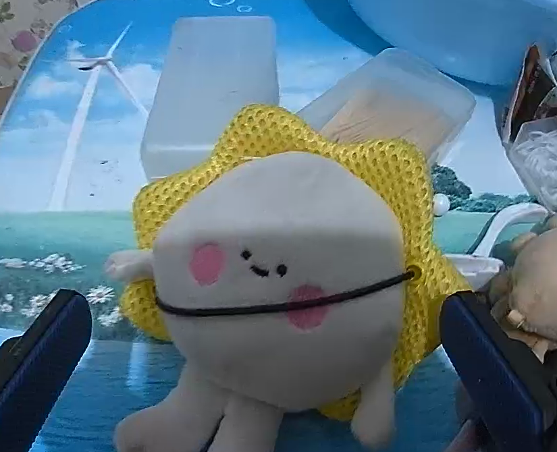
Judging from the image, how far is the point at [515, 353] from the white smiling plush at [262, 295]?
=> My estimate is 6.3 centimetres.
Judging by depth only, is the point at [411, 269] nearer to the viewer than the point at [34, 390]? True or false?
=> false
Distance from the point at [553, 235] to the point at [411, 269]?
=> About 6.8 centimetres apart.
